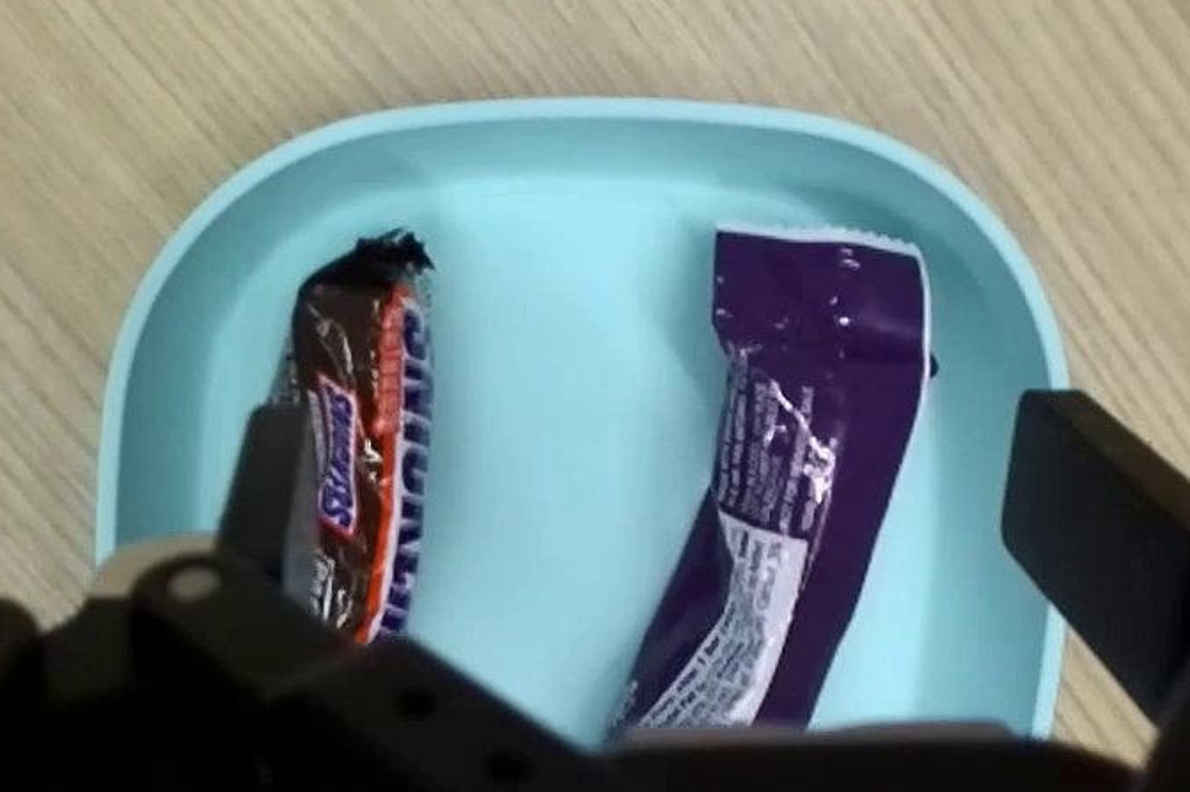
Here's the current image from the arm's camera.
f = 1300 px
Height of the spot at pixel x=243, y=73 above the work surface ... 0.0 inches
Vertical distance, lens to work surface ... 10.5 inches
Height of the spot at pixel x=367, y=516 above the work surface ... 0.9 inches
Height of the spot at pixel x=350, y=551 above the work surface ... 0.9 inches
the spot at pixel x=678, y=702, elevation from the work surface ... 0.9 inches
